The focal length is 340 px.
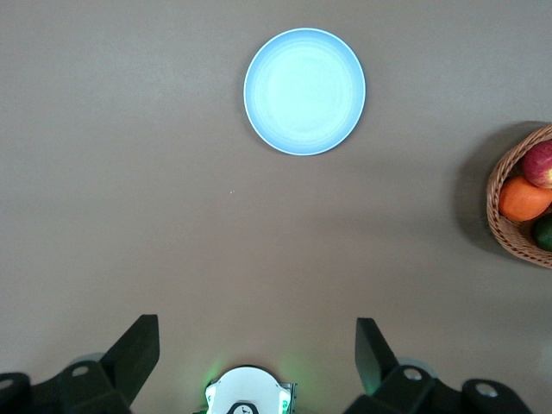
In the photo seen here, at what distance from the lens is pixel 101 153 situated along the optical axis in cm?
60.6

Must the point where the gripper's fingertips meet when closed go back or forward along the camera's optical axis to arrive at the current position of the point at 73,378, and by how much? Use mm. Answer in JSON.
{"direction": "back", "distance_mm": 64}

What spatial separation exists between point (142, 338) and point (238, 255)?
525 mm

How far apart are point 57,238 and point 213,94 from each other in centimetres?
42.2

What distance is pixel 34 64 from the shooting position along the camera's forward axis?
0.57 m

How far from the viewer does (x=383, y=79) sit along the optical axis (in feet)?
1.83

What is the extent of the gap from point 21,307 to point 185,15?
67.5 centimetres

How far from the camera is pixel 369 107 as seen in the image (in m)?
0.57

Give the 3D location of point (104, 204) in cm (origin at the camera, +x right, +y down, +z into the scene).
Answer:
(-33.1, -1.1, 63.4)

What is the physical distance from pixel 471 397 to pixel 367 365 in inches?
1.63

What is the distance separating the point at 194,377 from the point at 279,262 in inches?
13.47

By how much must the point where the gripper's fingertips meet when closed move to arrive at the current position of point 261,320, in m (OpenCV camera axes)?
(-0.025, 0.166, 0.532)

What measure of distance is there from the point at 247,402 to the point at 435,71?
0.70m

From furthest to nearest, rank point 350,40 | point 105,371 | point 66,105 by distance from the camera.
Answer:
point 66,105 → point 350,40 → point 105,371

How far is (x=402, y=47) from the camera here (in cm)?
54.3

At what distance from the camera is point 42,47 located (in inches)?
21.96

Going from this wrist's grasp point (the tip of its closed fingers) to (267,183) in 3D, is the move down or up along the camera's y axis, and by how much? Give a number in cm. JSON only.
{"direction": "up", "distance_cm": 11.2}

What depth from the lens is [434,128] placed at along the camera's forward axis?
0.58 meters

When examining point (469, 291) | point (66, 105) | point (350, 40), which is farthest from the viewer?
point (469, 291)

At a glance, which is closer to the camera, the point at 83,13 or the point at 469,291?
the point at 83,13

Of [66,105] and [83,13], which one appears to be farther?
[66,105]

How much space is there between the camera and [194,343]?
0.72 m

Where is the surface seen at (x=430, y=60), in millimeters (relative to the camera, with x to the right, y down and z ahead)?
(251, -248, 547)

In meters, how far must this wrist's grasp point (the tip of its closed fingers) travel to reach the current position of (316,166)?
0.47

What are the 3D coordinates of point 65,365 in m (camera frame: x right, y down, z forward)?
(-0.477, 0.347, 0.743)

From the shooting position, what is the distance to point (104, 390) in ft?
0.30

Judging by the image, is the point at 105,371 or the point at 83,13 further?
the point at 83,13
